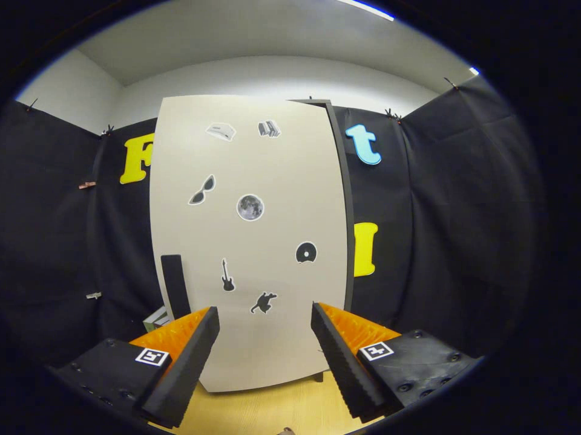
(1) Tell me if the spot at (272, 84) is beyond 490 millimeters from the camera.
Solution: Yes
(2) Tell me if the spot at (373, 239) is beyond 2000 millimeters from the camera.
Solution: No
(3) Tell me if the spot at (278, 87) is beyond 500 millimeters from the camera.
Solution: Yes
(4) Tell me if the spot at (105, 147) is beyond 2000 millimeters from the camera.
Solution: No
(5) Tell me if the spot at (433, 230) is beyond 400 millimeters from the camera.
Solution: Yes
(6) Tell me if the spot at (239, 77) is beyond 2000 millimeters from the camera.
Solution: No
